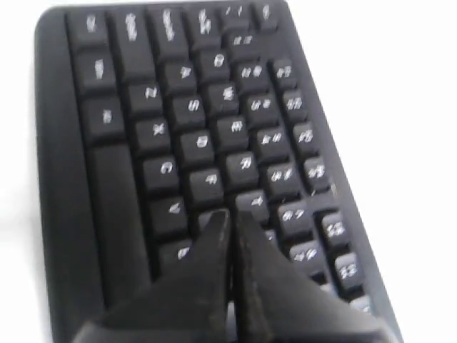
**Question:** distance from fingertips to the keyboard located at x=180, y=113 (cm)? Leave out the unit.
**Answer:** 7.7

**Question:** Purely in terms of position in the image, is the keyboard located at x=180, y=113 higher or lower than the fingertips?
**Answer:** higher

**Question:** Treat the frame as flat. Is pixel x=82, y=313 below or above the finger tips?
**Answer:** below

